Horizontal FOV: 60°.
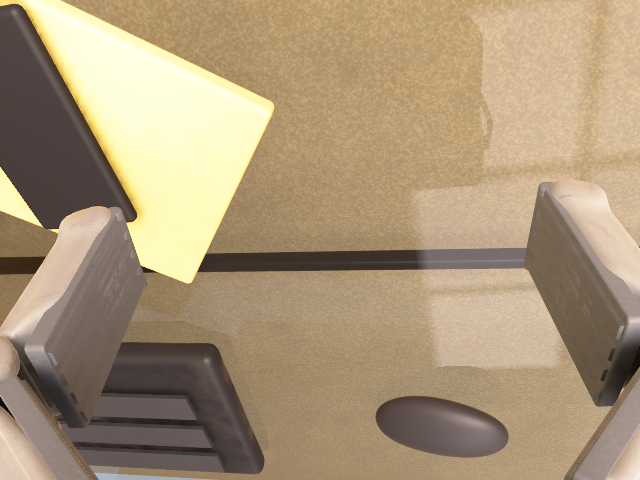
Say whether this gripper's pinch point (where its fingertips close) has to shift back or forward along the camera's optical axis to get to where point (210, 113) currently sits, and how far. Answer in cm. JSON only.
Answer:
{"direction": "forward", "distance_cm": 12.7}

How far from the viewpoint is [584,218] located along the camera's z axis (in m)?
0.113

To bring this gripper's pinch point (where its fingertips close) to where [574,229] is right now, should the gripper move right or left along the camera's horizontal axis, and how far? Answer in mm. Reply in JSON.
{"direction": "right", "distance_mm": 49}

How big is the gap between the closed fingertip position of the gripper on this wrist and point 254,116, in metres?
0.141

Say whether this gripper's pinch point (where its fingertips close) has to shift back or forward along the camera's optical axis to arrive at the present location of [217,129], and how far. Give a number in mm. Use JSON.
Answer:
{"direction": "forward", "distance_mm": 132}

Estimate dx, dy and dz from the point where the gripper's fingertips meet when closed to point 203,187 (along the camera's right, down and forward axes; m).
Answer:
(-0.064, -0.026, 0.158)

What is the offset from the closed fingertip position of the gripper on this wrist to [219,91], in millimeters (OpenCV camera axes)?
(-48, -66, 119)

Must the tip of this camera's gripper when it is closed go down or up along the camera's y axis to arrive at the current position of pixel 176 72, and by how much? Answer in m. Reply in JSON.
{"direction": "up", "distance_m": 0.074}

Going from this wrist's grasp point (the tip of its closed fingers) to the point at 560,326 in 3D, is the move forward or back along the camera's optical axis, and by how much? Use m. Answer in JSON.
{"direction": "back", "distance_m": 0.018}

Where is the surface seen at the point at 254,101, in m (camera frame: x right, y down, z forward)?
(-0.030, -0.064, 0.259)

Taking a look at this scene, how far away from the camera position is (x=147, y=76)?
0.832 feet

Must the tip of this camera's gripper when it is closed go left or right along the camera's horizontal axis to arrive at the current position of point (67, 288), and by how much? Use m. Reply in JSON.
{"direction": "left", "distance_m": 0.051}

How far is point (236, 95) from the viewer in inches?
10.11

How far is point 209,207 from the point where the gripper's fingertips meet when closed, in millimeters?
179

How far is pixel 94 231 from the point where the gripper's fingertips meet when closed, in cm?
5.4

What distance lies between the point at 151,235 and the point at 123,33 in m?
0.117

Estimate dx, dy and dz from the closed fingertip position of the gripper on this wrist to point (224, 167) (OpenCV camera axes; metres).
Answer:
(-0.051, -0.035, 0.147)

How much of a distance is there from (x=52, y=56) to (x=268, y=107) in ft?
0.326

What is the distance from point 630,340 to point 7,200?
0.323m

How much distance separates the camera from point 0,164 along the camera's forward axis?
29.0 cm
